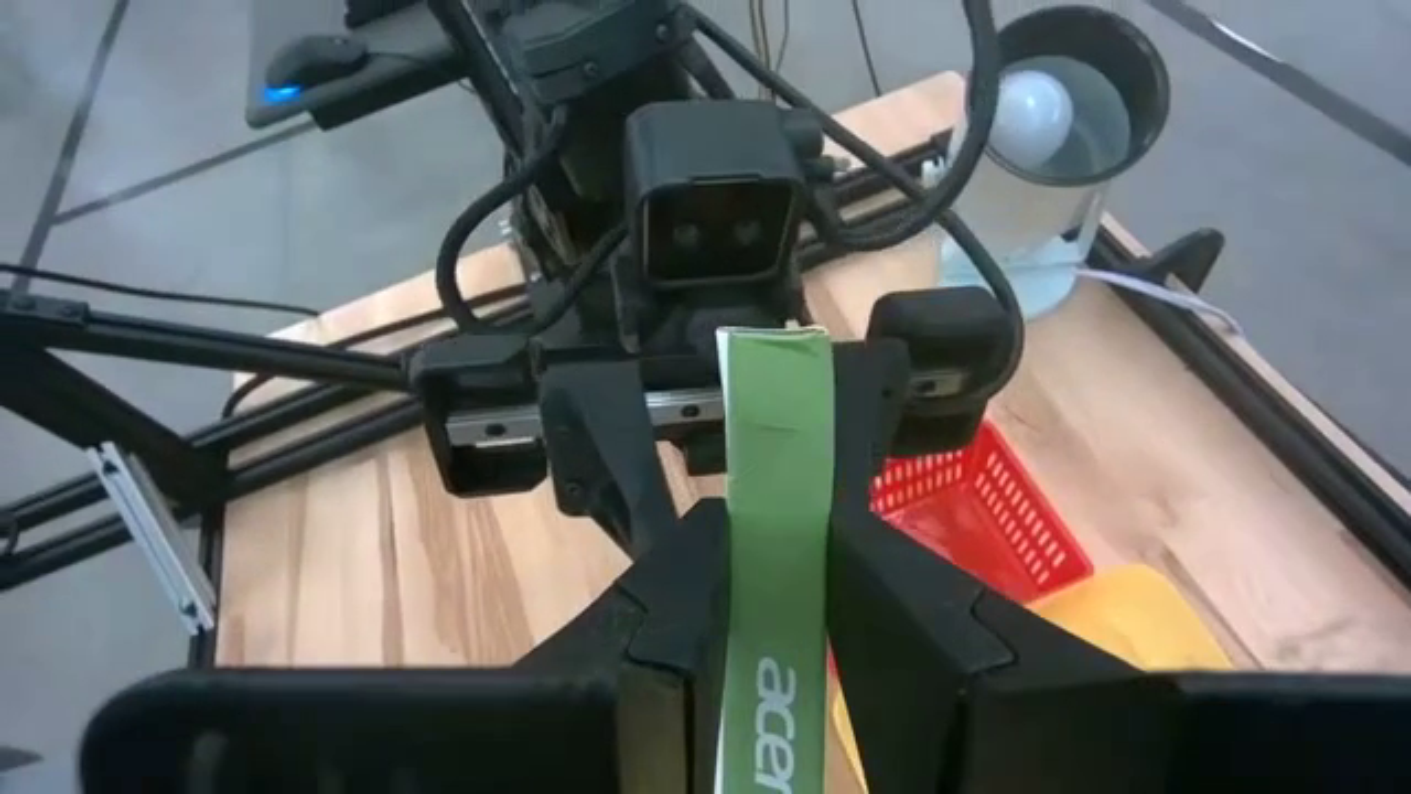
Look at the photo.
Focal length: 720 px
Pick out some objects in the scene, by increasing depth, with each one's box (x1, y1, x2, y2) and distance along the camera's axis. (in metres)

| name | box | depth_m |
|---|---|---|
| red plastic basket | [871, 421, 1091, 602] | 0.469 |
| black computer mouse | [265, 35, 370, 88] | 0.828 |

